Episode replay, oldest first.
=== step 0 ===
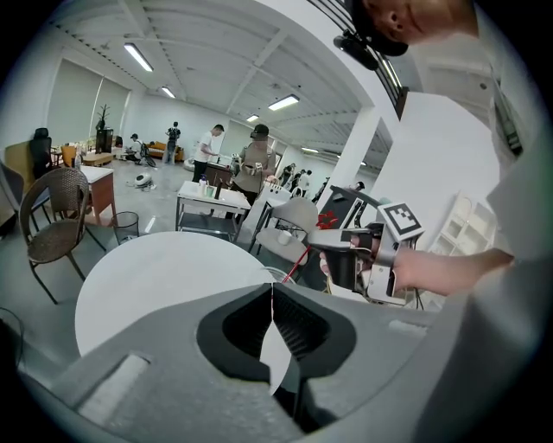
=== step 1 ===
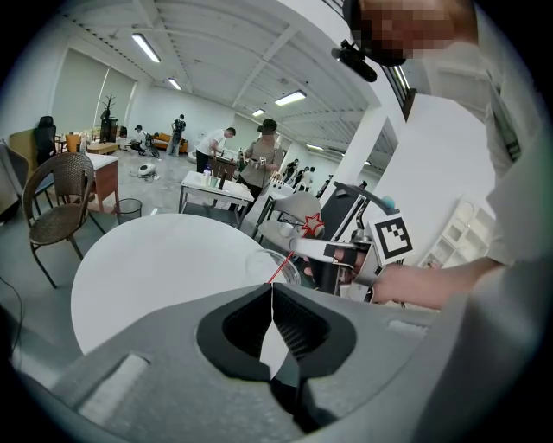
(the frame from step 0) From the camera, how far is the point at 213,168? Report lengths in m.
I'd say 2.9 meters.
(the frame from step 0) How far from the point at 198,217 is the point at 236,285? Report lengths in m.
It's about 1.3 meters.
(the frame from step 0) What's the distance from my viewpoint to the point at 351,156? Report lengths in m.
Its depth is about 1.5 meters.
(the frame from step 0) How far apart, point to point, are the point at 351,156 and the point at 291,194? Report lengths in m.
Estimated: 3.0 meters.
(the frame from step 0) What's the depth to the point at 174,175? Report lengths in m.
The depth is 3.2 meters.
